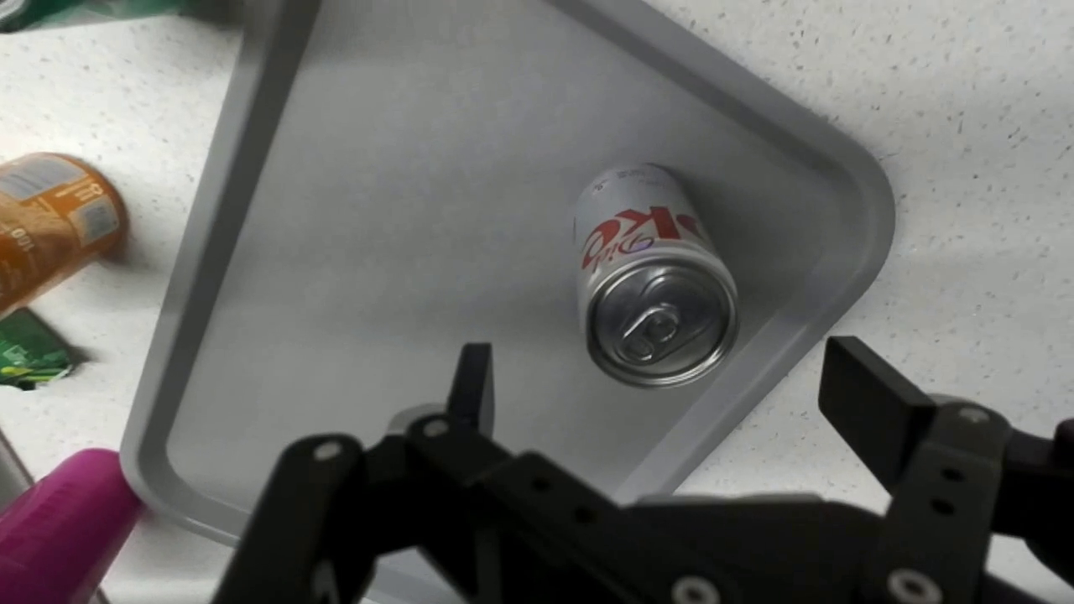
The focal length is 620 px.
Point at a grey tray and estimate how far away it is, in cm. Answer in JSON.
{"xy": [415, 139], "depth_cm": 29.6}
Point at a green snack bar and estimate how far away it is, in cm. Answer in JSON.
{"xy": [35, 355], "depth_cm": 33.8}
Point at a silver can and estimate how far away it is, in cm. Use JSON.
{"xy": [658, 296], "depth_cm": 21.5}
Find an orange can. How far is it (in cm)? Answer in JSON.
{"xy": [61, 204], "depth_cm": 28.0}
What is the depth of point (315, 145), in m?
0.30
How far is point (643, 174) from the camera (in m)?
0.28
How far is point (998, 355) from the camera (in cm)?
34.0
